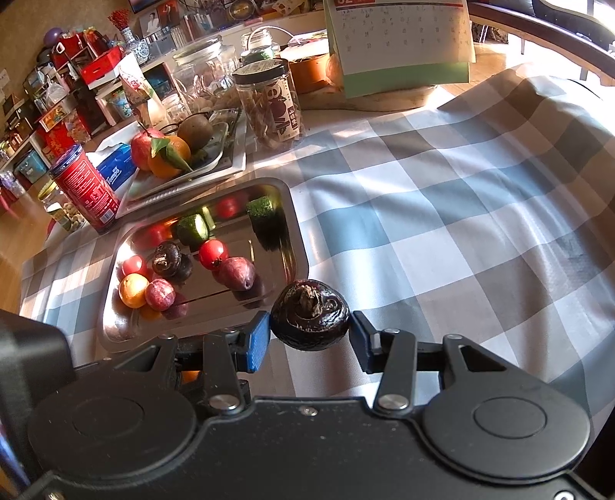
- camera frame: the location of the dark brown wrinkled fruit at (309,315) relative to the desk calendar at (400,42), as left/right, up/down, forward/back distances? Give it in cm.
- 14.3 cm to the left, then 35.8 cm down, then 22.0 cm back
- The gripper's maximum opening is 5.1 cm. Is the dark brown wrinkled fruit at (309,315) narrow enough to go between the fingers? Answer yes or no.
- Yes
